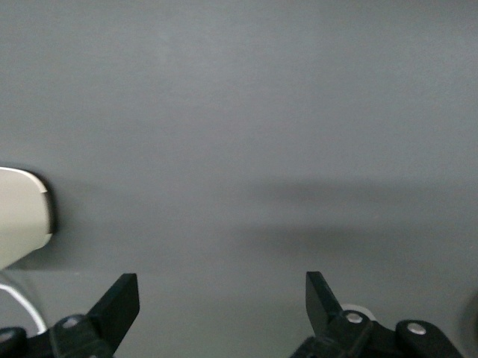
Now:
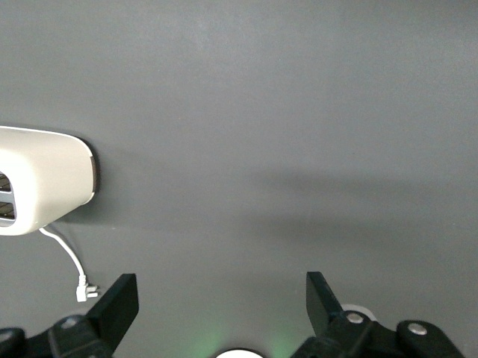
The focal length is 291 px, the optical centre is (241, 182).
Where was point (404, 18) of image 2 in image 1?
[394, 15]
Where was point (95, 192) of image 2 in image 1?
[52, 233]
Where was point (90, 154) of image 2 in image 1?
[43, 190]
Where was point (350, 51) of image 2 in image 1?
[335, 55]
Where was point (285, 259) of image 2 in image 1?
[279, 297]
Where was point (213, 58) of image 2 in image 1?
[179, 72]
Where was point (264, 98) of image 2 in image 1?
[241, 114]
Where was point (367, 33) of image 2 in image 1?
[353, 35]
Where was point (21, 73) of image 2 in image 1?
out of view
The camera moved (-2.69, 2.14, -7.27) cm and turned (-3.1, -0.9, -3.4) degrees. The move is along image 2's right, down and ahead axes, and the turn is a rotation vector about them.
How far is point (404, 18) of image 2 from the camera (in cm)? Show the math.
In image 1: (394, 15)
Lens distortion: small
Corrected for the turn = (394, 15) rotated by (3.1, 0.9, 3.4) degrees = (416, 2)
Shift in y = 2 − 18 = -16 px
Pixels from centre = 2 − 182 = -180 px
Depth = (focal length × move down − pixels from centre × move ahead) / shift = (291 × 2.14 − (-180) × (-7.27)) / (-16) = (622.74 − 1308.6) / (-16) = -685.86 / (-16) = 42.9 cm
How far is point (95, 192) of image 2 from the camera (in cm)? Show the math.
In image 1: (52, 233)
Lens distortion: small
Corrected for the turn = (52, 233) rotated by (3.1, 0.9, 3.4) degrees = (58, 206)
Shift in x = 58 − 95 = -37 px
Pixels from centre = 58 − 241 = -183 px
Depth = (focal length × move right − pixels from centre × move ahead) / shift = (291 × (-2.69) − (-183) × (-7.27)) / (-37) = (-782.79 − 1330.41) / (-37) = -2113.2 / (-37) = 57.1 cm
